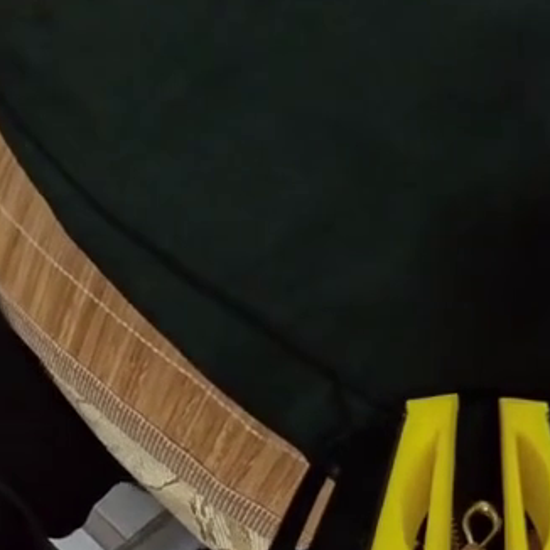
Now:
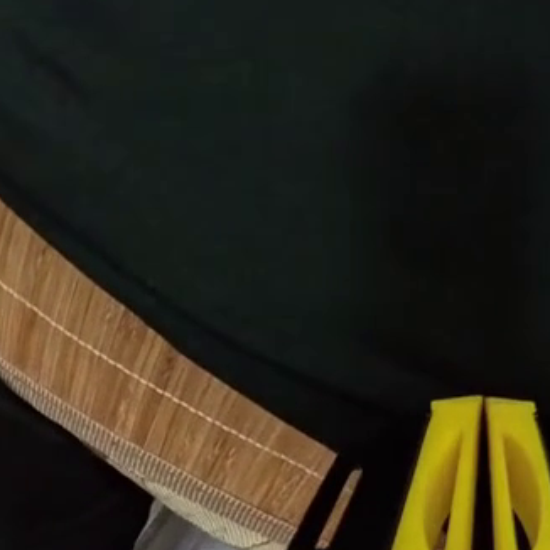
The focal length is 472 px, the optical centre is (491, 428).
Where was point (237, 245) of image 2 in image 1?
[154, 135]
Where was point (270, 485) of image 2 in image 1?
[170, 393]
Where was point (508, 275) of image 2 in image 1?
[369, 139]
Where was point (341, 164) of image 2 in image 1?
[237, 61]
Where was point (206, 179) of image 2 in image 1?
[142, 86]
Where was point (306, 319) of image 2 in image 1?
[197, 196]
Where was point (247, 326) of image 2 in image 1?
[152, 206]
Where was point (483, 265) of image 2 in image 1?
[346, 131]
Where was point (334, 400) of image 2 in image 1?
[215, 278]
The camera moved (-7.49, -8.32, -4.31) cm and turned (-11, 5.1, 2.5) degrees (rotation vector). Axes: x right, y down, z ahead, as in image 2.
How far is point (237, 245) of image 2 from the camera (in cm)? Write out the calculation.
Same point in image 1: (154, 135)
Lens distortion: too large to triangulate
Depth ≈ 16.1 cm
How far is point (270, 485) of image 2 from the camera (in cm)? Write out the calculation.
Same point in image 1: (170, 393)
Lens distortion: too large to triangulate
Depth ≈ 24.5 cm
